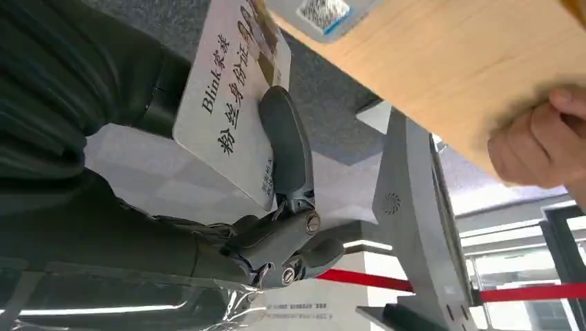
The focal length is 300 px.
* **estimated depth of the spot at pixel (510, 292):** 1.24 m
